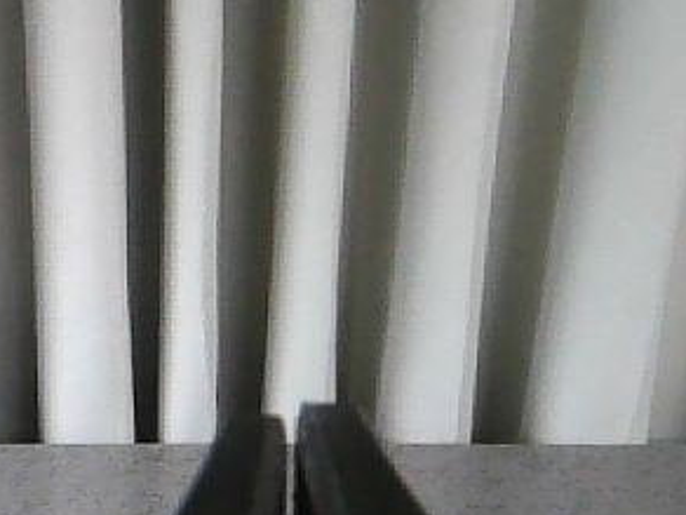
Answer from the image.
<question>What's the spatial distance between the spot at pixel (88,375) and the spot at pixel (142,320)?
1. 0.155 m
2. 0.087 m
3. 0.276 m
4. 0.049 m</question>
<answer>4</answer>
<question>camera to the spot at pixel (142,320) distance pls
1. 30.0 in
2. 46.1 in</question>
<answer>1</answer>
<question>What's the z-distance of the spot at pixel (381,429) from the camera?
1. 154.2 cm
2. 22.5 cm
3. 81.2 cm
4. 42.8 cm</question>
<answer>3</answer>
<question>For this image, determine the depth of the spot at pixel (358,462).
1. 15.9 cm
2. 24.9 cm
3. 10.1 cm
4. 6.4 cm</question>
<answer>3</answer>
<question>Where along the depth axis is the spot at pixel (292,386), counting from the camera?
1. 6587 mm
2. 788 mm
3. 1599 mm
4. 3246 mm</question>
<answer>2</answer>
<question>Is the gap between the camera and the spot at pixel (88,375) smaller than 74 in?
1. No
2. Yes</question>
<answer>2</answer>
